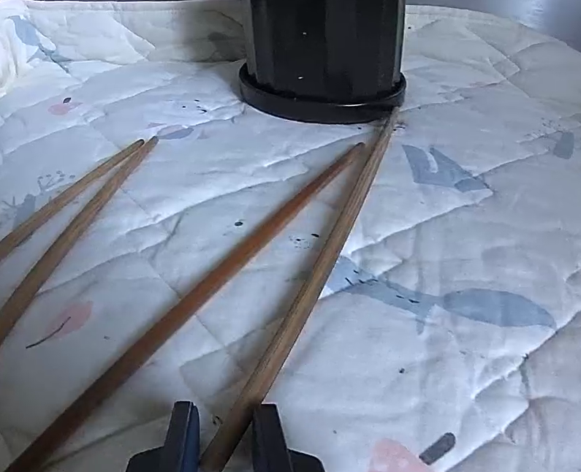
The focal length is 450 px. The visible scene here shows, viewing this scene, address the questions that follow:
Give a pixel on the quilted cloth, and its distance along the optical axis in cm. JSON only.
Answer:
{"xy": [549, 245], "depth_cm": 18.4}

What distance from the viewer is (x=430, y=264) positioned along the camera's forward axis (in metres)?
0.173

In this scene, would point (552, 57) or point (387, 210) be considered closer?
point (387, 210)

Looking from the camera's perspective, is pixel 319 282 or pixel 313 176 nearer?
pixel 319 282

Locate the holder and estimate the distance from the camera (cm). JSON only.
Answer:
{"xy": [322, 19], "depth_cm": 22.8}

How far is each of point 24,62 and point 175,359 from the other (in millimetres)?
367

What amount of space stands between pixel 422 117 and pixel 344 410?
208 mm

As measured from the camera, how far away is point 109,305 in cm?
15.5

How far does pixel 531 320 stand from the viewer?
152 mm

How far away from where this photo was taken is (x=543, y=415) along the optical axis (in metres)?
0.122

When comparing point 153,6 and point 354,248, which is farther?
point 153,6

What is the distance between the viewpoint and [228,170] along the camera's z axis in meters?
0.223

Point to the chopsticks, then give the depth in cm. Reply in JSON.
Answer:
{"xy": [302, 300], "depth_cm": 15.7}

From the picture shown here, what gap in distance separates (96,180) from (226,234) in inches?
3.44

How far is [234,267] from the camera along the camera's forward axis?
0.553 ft

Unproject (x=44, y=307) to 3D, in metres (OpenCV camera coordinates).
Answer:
(-0.095, 0.026, 0.153)

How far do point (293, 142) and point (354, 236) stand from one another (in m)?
0.082

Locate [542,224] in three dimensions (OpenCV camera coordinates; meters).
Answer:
(0.125, -0.009, 0.196)

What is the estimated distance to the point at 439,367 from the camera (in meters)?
0.137

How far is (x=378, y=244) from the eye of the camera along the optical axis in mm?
182
